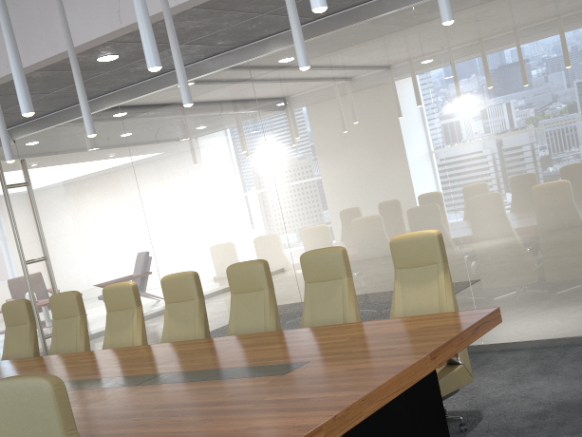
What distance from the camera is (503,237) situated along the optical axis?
767 centimetres

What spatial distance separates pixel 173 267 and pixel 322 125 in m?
2.74

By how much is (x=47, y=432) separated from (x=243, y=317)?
386 centimetres

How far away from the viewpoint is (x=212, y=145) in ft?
31.1

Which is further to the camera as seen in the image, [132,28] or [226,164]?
[226,164]

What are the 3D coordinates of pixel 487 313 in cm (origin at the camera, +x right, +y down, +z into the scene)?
(123, 59, 518)

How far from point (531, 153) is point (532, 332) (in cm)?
166

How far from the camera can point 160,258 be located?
1021 cm

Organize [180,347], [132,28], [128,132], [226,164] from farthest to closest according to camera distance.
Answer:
1. [128,132]
2. [226,164]
3. [132,28]
4. [180,347]

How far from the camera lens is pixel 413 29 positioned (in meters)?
7.88

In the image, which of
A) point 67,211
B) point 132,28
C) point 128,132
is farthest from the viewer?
point 67,211

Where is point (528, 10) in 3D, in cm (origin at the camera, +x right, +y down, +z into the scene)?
(205, -179, 724)

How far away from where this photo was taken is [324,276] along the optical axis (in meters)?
6.72

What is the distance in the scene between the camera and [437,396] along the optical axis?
16.0 ft

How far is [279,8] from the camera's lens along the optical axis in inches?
297

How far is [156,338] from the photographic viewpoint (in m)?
10.5

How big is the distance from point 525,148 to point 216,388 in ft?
13.0

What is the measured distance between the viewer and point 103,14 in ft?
23.3

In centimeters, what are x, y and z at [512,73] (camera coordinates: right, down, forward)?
(196, -128, 740)

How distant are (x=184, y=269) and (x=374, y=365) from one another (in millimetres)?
5785

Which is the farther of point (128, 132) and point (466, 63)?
point (128, 132)

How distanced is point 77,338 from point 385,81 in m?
3.95
